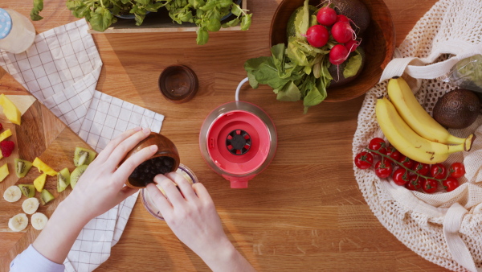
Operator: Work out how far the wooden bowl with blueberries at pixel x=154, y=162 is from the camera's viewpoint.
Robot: I'd estimate 0.771 meters.
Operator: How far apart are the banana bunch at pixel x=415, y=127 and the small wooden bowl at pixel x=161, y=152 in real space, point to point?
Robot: Around 0.472 meters, point to point.
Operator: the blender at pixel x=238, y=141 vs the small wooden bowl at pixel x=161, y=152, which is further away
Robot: The blender is the more distant one.
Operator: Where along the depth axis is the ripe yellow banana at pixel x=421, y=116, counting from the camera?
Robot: The camera is 0.893 meters from the ripe yellow banana at pixel x=421, y=116.
